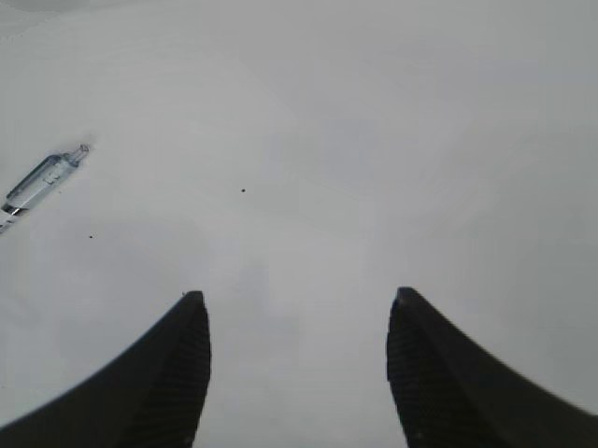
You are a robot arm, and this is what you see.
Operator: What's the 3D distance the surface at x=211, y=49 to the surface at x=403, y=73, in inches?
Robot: 4.5 in
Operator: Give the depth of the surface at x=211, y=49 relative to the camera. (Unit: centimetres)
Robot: 27.2 cm
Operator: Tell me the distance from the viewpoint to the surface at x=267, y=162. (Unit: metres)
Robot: 0.288 m
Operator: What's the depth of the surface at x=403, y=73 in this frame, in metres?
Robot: 0.277 m
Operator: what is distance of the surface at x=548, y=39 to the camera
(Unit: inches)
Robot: 10.8 in
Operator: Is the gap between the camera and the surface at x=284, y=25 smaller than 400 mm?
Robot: yes
